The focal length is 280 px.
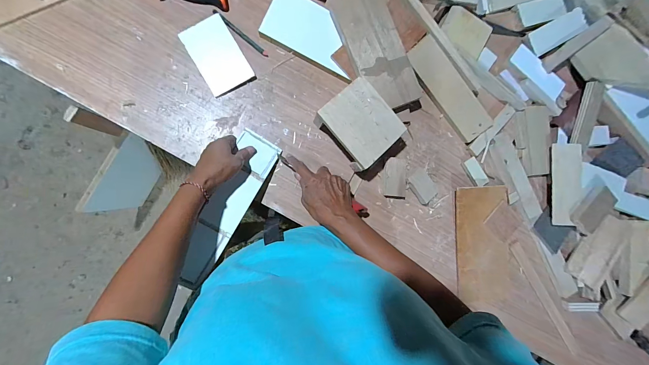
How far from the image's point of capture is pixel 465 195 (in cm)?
52.4

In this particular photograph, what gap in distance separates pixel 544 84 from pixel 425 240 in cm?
40.2

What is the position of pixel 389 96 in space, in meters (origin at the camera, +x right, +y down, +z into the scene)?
(0.115, -0.152, 0.496)

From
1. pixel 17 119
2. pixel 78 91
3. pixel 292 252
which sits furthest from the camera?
pixel 17 119

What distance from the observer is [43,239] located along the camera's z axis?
3.670 ft

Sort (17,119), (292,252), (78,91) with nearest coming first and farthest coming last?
(292,252) < (78,91) < (17,119)

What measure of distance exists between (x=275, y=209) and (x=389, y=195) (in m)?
0.208

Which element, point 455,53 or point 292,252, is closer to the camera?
point 292,252

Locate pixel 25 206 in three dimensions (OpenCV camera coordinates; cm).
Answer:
(-118.7, 9.4, 111.4)

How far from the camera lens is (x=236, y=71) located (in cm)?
49.1

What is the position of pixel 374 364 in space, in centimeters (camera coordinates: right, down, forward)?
(3.5, 12.6, 19.4)

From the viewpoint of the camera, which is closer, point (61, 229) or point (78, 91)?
point (78, 91)

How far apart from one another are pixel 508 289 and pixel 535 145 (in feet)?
0.953

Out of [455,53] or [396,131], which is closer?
[396,131]

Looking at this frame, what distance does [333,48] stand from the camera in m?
0.502

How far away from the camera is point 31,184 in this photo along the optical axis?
3.690 ft

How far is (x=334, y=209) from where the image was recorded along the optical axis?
0.416 meters

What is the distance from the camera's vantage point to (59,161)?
114.5 cm

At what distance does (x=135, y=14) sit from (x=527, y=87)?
29.55 inches

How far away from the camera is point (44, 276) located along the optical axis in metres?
1.123

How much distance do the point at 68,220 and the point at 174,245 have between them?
1.184 m

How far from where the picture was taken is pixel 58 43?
45.5 cm

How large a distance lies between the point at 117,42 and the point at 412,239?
2.032ft
